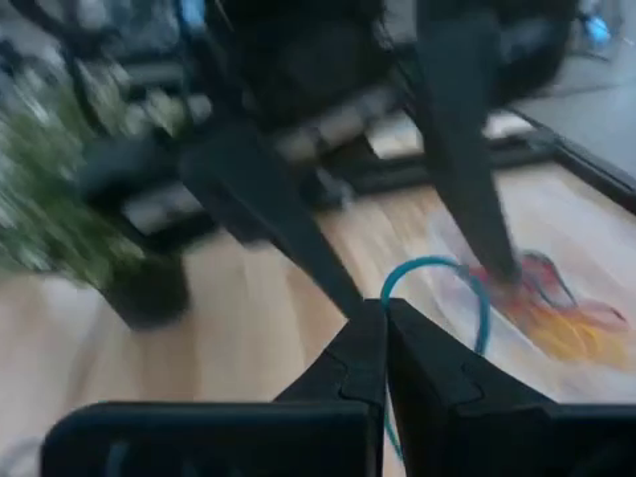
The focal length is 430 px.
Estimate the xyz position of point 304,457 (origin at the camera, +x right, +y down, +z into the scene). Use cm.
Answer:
(-0.1, 1.9, 3.7)

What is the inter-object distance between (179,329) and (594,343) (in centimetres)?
35.5

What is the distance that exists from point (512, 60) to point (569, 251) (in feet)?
1.12

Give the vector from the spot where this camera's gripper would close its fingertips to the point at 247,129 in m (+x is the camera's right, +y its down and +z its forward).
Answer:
(-0.039, -0.053, 0.029)

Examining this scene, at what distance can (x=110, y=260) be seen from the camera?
0.961ft

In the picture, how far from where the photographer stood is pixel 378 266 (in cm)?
44.5

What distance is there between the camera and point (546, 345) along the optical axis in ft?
1.10

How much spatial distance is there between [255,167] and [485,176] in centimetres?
6.9

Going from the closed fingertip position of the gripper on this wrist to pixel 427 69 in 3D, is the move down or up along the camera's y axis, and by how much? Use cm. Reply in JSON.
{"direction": "up", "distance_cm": 7.1}

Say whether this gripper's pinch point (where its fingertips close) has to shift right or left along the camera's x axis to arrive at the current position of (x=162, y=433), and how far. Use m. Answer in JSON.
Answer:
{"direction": "left", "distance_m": 0.030}

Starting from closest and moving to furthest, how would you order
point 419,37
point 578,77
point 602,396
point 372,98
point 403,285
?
point 419,37, point 372,98, point 602,396, point 403,285, point 578,77

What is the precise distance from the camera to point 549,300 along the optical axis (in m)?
0.37

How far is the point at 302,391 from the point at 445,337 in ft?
0.11

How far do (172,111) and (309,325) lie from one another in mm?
209

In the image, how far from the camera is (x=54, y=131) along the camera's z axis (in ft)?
0.93

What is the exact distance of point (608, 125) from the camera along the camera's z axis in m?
2.60

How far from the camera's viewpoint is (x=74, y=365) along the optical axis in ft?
1.25

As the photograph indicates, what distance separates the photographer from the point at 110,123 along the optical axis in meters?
0.29

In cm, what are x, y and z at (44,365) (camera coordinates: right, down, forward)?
(-23.7, 11.0, 38.6)

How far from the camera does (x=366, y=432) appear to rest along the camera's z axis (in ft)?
0.12

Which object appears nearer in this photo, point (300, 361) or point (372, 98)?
point (372, 98)

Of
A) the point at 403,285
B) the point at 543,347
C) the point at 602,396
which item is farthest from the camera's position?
the point at 403,285

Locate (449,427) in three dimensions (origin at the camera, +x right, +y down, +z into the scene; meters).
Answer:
(0.018, 0.026, 0.059)

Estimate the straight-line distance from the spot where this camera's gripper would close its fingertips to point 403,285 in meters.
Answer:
0.32

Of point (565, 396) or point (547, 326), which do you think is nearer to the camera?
point (565, 396)

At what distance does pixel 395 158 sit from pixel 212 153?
0.50 meters

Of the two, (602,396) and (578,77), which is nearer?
(602,396)
